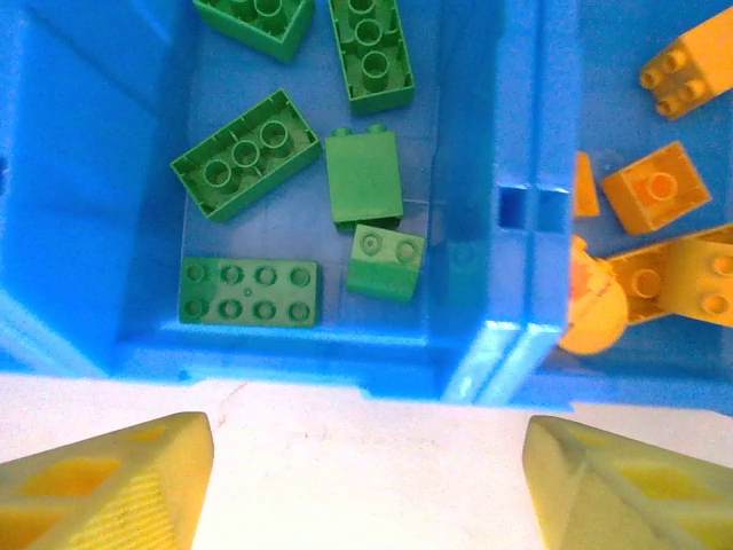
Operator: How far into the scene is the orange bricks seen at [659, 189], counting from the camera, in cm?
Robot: Looks like 21 cm.
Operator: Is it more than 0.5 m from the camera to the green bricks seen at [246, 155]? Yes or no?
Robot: No
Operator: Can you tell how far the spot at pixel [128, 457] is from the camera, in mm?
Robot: Roughly 71 mm from the viewpoint.
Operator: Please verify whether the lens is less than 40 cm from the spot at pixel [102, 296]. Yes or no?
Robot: Yes
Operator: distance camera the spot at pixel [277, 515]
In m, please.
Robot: The camera is 0.23 m from the spot at pixel [277, 515].
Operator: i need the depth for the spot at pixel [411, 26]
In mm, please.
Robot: Roughly 230 mm from the viewpoint.
